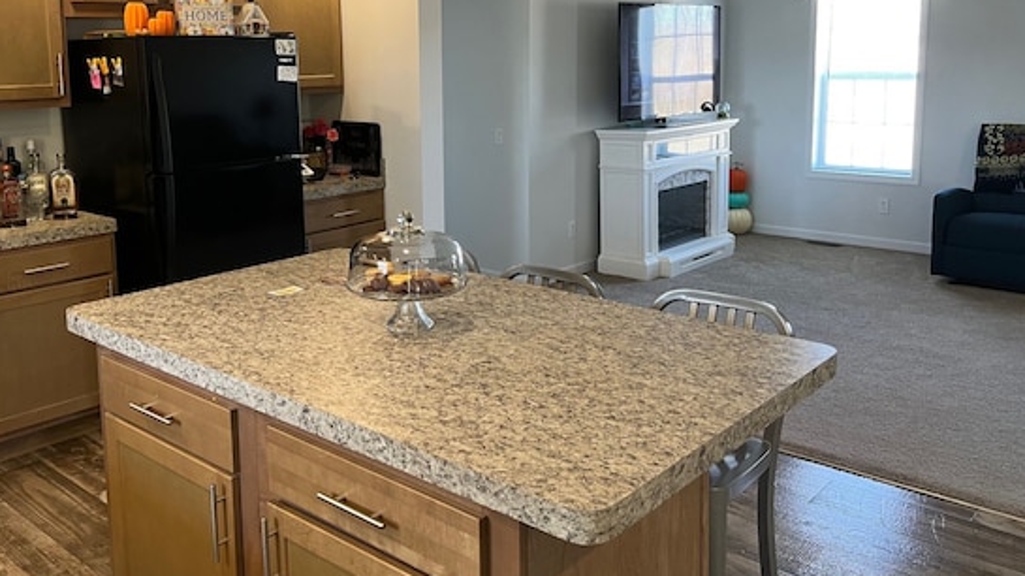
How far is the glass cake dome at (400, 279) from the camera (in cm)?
200.8
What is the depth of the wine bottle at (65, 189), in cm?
365.4
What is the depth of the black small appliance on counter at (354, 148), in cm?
469.5
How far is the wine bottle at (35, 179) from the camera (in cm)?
374.6
